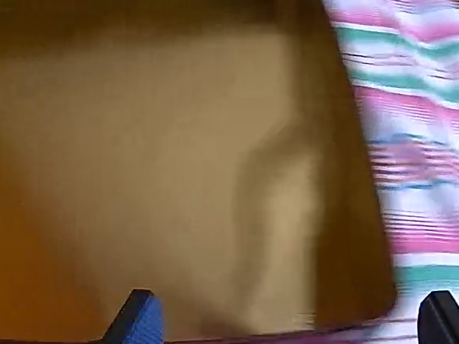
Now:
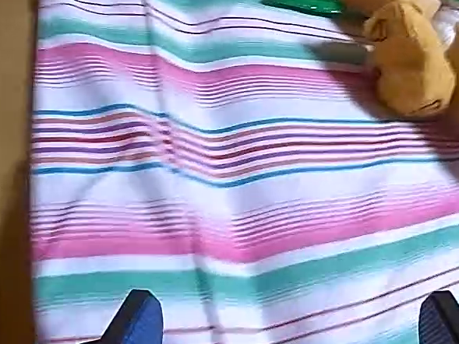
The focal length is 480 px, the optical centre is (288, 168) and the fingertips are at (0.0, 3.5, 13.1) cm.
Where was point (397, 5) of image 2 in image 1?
out of view
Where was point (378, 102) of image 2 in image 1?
out of view
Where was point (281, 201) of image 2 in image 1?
out of view
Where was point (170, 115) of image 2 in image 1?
[444, 144]
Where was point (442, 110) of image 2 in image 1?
out of view
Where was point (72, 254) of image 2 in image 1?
[399, 251]
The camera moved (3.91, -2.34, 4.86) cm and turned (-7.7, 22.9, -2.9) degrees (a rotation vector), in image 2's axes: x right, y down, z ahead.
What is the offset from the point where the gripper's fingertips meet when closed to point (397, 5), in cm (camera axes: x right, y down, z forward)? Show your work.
In image 1: out of view, so can't triangulate
Depth ≈ 26.3 cm
Right of the camera ≈ 6.4 cm
Down from the camera ≈ -9.6 cm
From the fingertips = (right, down, depth) - fingertips = (6.4, -9.6, 26.3) - (0.0, 3.5, 13.1) = (6.4, -13.1, 13.2) cm
If I closed now, would that point be between the fingertips? no
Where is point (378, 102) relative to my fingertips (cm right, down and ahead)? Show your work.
In image 1: out of view, so can't triangulate
Depth ≈ 30.5 cm
Right of the camera = (x - centre x) · depth / focal length = (378 - 288) · 30.5 / 480 = 5.7 cm
Down from the camera = (y - centre y) · depth / focal length = (102 - 168) · 30.5 / 480 = -4.2 cm
From the fingertips = (right, down, depth) - fingertips = (5.7, -4.2, 30.5) - (0.0, 3.5, 13.1) = (5.7, -7.7, 17.4) cm
If I closed now, would that point be between the fingertips? no
